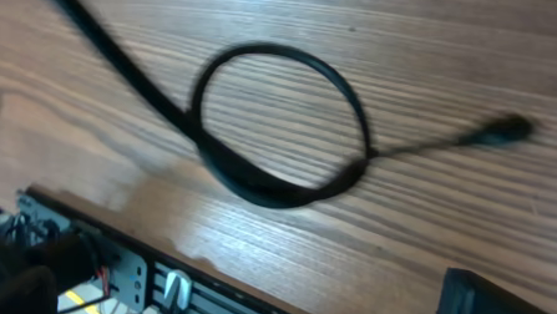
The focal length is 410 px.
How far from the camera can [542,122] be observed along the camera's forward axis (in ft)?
0.864

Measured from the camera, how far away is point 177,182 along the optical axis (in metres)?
0.410

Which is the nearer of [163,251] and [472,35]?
[472,35]

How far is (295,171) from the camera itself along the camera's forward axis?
34.7 centimetres

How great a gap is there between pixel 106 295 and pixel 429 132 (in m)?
0.373

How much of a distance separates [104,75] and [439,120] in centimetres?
33.9

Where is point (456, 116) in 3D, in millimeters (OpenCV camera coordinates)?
(122, -28, 284)

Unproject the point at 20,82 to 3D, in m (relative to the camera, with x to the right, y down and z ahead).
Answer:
(-0.334, -0.096, 0.498)

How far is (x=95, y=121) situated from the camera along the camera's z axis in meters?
0.448

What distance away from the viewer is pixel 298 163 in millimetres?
345

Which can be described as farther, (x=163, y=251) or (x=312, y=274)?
(x=163, y=251)

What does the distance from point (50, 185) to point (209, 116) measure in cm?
27.9

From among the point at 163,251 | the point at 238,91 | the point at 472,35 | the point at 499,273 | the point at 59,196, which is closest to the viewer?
the point at 472,35

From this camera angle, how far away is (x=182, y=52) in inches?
14.78

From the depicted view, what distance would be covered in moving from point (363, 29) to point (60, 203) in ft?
1.388

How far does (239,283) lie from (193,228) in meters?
0.071

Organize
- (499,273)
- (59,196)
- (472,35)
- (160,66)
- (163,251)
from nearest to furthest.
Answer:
(472,35)
(499,273)
(160,66)
(163,251)
(59,196)

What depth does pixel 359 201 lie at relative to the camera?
328 mm

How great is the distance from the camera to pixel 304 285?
0.367 m

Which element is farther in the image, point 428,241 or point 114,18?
point 114,18

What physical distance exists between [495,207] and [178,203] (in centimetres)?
28.3

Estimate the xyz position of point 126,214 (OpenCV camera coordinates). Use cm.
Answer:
(-17.4, 6.6, 45.5)

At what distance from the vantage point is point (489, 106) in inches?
10.81
